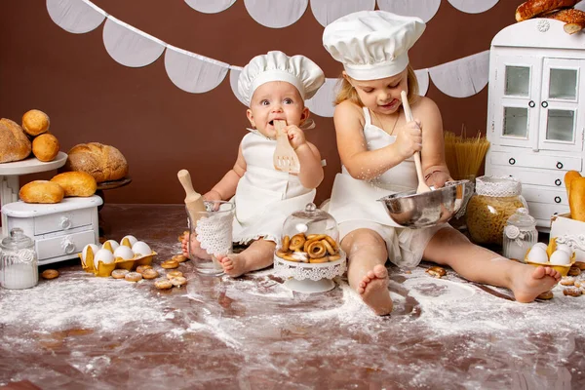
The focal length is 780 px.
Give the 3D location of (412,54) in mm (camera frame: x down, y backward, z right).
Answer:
(-493, -2730, 421)

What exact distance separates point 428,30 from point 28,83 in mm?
1440

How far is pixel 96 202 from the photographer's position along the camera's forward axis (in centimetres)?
204

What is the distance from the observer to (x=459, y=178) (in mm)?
2348

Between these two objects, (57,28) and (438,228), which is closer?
(438,228)

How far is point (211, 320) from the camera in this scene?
166 centimetres

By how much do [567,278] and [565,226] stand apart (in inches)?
7.1

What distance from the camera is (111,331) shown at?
160cm

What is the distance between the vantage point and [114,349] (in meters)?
1.51

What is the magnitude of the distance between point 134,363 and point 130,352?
0.05 m

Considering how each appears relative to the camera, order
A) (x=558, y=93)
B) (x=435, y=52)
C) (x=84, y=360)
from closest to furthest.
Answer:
1. (x=84, y=360)
2. (x=558, y=93)
3. (x=435, y=52)

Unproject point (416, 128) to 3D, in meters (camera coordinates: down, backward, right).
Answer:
(-0.15, -1.81, 0.29)

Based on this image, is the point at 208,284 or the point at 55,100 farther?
the point at 55,100

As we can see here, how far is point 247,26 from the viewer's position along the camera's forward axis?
275 cm

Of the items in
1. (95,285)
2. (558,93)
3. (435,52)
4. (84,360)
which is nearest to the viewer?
(84,360)

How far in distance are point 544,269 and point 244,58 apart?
146 cm

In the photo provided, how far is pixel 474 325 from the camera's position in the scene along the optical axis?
5.36ft

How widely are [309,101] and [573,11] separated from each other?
3.04 ft

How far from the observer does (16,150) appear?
2020mm

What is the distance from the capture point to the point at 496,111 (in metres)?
2.30

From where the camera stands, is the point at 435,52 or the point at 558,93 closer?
the point at 558,93

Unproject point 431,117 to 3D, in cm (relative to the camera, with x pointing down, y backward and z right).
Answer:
(-20, -205, 36)

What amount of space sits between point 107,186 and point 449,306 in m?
1.02
